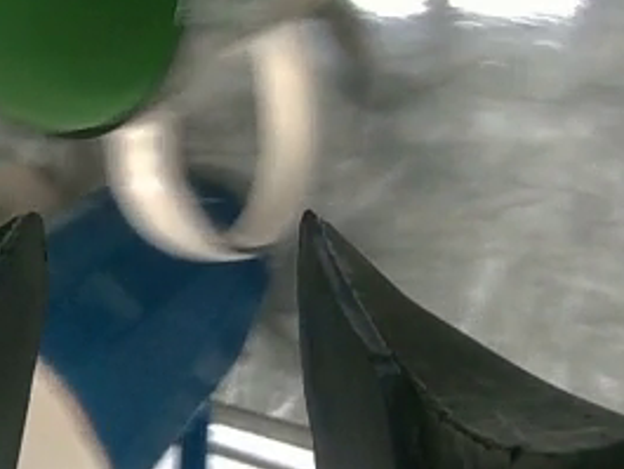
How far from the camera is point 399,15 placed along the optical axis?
265 mm

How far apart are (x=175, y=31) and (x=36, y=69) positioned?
0.055 metres

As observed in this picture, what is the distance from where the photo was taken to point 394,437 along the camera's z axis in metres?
0.076

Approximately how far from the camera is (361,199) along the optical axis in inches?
11.90

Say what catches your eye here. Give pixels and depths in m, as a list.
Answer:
- blue mug [137, 354]: 0.257 m

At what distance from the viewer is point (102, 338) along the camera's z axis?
0.816ft

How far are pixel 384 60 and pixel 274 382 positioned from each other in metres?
0.144

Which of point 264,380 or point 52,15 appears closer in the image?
point 52,15

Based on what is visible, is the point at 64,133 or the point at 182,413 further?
the point at 182,413

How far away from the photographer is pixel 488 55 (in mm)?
259

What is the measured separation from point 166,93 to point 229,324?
14.0cm

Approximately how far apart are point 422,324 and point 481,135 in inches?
6.98

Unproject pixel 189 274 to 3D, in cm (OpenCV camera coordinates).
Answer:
(-3.8, 1.2, 28.6)

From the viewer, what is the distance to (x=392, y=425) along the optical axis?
7.7 cm

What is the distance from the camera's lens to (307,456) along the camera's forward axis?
0.372 m

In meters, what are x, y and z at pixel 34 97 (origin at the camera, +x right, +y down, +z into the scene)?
(-0.062, -0.030, 0.198)

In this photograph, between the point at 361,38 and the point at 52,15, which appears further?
the point at 361,38

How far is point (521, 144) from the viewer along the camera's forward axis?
0.268 metres
